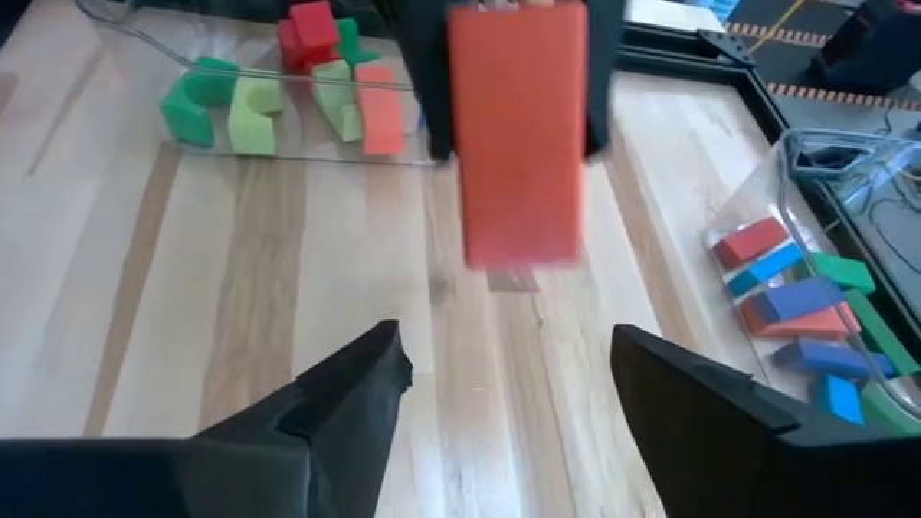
Prompt: gripper aperture needed for the yellow-green block at <256, 94>? (in inches)
Response: 1.1 inches

Prompt: What is the longest measurement of the yellow-green block at <256, 94>? (in inches)
Response: 2.4 inches

